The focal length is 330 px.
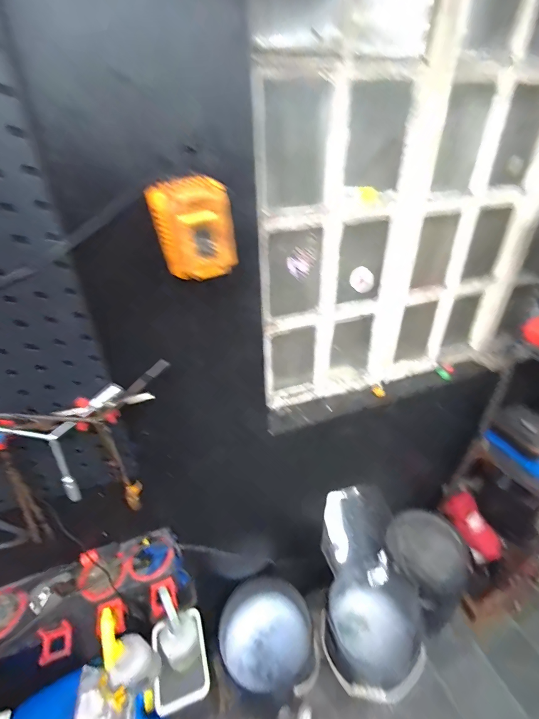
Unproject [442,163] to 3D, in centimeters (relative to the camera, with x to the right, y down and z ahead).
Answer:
(39.4, -44.7, 75.6)

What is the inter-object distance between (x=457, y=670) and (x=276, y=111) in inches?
71.17

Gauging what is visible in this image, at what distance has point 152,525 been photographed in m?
0.85

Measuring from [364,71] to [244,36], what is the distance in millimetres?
234

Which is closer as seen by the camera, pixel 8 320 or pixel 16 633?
pixel 8 320

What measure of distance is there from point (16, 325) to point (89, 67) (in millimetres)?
358

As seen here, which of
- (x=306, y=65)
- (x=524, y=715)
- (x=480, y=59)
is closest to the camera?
(x=306, y=65)

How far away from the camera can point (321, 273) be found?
2.469 feet

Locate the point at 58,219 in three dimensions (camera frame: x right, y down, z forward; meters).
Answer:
(-0.277, -0.184, 0.436)

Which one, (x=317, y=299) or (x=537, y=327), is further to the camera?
(x=537, y=327)

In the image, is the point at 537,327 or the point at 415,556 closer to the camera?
the point at 537,327

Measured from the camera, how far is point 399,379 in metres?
0.95

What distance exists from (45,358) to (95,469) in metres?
0.27

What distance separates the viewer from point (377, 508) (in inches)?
46.16

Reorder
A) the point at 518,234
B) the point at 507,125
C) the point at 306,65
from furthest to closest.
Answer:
the point at 518,234 → the point at 507,125 → the point at 306,65

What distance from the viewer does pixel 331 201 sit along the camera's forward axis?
2.294 feet

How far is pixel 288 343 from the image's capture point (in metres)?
0.82

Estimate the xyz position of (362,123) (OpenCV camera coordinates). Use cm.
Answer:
(20.4, -51.6, 72.5)

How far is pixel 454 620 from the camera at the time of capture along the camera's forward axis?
133.1cm

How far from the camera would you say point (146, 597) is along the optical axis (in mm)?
771

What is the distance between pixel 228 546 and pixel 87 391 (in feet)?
2.25

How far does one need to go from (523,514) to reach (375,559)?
23.02 inches

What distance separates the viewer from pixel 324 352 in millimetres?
876
